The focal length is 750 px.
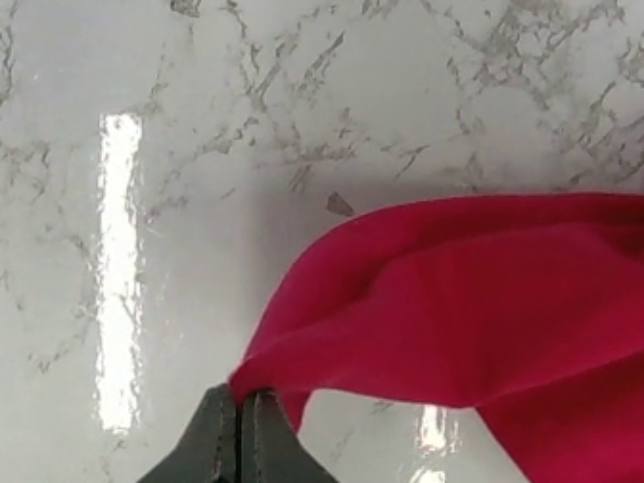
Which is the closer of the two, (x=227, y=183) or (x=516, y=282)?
(x=516, y=282)

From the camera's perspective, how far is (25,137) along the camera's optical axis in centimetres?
25.5

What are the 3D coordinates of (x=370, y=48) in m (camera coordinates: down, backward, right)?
(-0.065, -0.263, 0.016)

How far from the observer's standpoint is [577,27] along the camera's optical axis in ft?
0.881

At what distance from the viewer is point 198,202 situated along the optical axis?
0.265m

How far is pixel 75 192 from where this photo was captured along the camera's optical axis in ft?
0.854

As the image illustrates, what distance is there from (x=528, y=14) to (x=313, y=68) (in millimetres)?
74

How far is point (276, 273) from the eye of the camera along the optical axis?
27.3 centimetres

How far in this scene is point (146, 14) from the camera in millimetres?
253

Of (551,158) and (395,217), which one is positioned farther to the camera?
(551,158)

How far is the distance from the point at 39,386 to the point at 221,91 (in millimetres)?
128

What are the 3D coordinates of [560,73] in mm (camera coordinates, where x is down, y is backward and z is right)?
(-57, -271, 81)

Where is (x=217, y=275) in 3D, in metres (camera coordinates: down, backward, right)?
(0.012, -0.270, -0.038)

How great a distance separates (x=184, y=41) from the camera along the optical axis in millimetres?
256

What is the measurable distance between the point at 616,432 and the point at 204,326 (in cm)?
15.7

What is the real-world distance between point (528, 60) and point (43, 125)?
0.167 meters

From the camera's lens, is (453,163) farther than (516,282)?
Yes

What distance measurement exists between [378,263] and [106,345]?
10.6 cm

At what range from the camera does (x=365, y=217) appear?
25.5cm

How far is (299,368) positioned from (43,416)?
0.166 m

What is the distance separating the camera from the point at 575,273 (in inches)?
9.70
